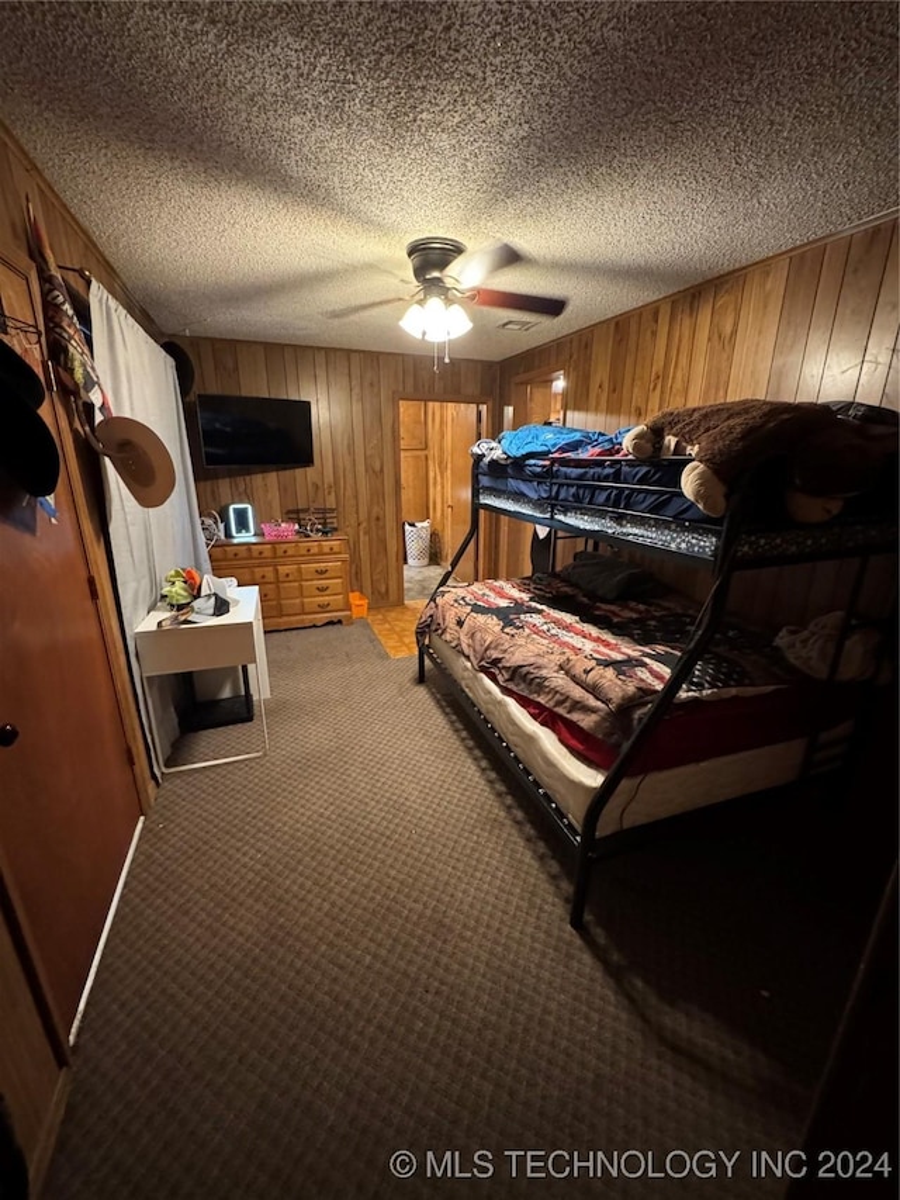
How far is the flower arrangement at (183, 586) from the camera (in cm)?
247.3
